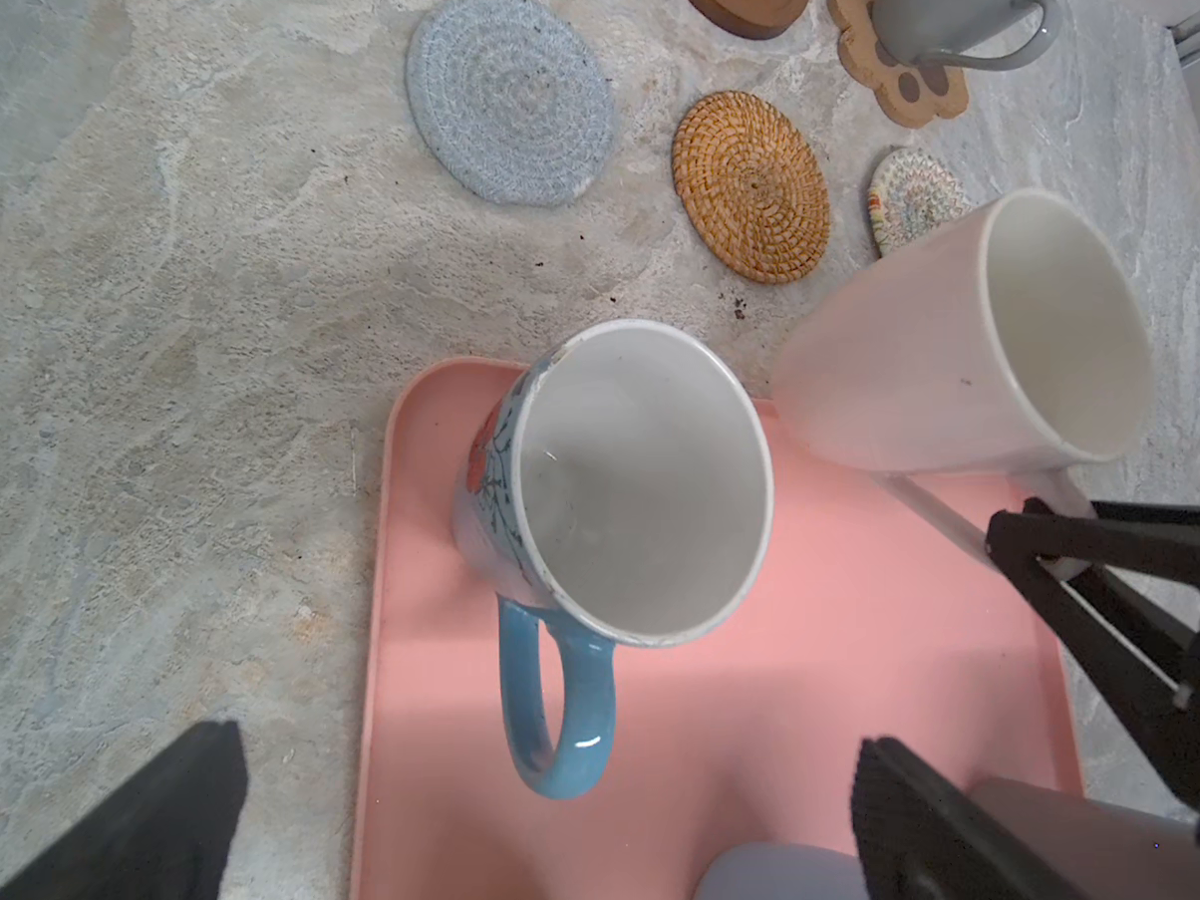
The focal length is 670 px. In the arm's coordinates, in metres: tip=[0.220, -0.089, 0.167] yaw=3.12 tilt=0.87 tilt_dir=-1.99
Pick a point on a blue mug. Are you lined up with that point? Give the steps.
Blue mug: at (638, 460)
Where the gripper would land if it went straight down: (348, 670)
Error right in the picture: about 0.086 m
Error up in the picture: about 0.065 m
Picture right, in the arm's axes = (cos(yaw), sin(yaw)) = (cos(3.12), sin(3.12)) = (-1.000, 0.022)
Picture up, in the arm's axes = (-sin(yaw), cos(yaw)) = (-0.022, -1.000)
Move = error right * picture right + error up * picture up = 0.086 * (-1.000, 0.022) + 0.065 * (-0.022, -1.000) = (-0.087, -0.063) m
Target = tip + move = (0.220, -0.089) + (-0.087, -0.063) = (0.133, -0.152) m
Distance to move = sqrt((-0.087)^2 + (-0.063)^2) = 0.107 m
Lined up (within 0.02 m)? 0.107 >= 0.02, so no
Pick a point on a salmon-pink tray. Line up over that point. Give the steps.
Salmon-pink tray: at (877, 639)
Where the gripper would land if it went straight down: (348, 670)
Error right in the picture: about 0.258 m
Error up in the picture: about 0.003 m
Picture right, in the arm's axes = (cos(yaw), sin(yaw)) = (cos(3.12), sin(3.12)) = (-1.000, 0.022)
Picture up, in the arm's axes = (-sin(yaw), cos(yaw)) = (-0.022, -1.000)
Move = error right * picture right + error up * picture up = 0.258 * (-1.000, 0.022) + 0.003 * (-0.022, -1.000) = (-0.258, 0.003) m
Target = tip + move = (0.220, -0.089) + (-0.258, 0.003) = (-0.038, -0.086) m
Distance to move = sqrt((-0.258)^2 + 0.003^2) = 0.258 m
Already lined up (within 0.02 m)? 0.258 >= 0.02, so no
